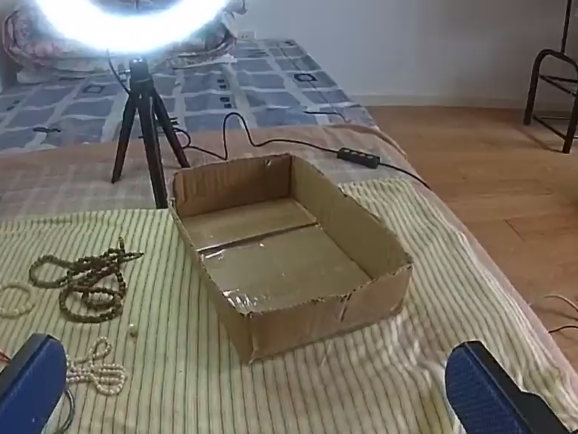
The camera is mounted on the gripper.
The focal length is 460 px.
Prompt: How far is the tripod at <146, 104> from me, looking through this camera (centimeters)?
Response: Approximately 58.7 cm.

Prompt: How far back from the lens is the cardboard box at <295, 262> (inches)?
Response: Approximately 19.1 in.

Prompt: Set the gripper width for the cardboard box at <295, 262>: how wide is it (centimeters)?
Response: Approximately 18.7 cm.

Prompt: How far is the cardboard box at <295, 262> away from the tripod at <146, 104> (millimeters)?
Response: Approximately 288 mm.

